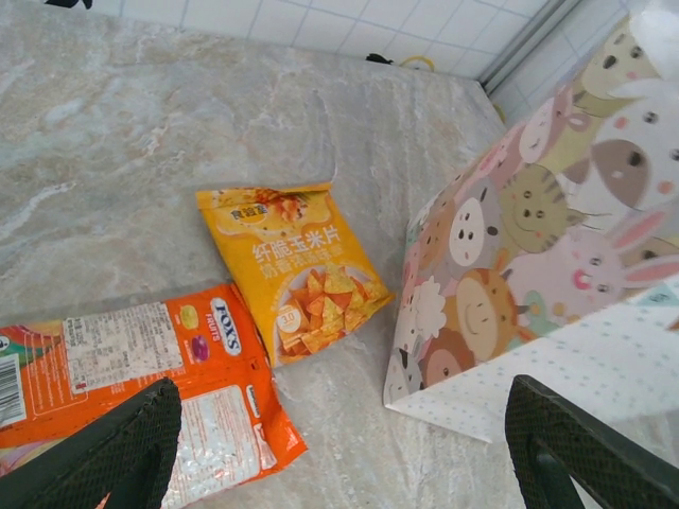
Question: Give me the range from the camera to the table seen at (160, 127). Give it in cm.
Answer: Roughly 36.6 centimetres from the viewpoint.

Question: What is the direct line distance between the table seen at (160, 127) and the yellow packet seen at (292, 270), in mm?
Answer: I'd say 177 millimetres.

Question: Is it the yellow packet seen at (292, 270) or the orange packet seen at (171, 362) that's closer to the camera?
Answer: the orange packet

